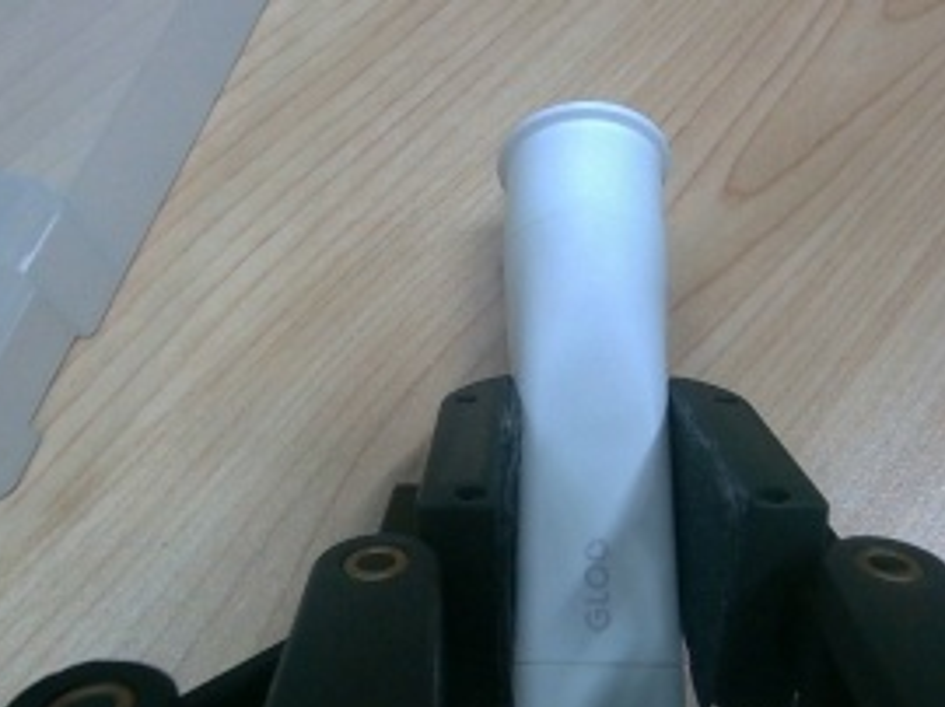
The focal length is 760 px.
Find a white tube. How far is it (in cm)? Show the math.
Pixel: (589, 421)
Edge pixels: (521, 442), (665, 439)
Size in the image = sqrt((665 - 521)^2 + (442 - 439)^2) = 144 px
Real size: about 1.7 cm
Distance from the camera = focal length * real size / size in the image = 760 * 1.7 / 144 = 9.0 cm
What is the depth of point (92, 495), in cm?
11.4
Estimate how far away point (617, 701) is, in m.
0.081
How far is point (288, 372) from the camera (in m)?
0.122
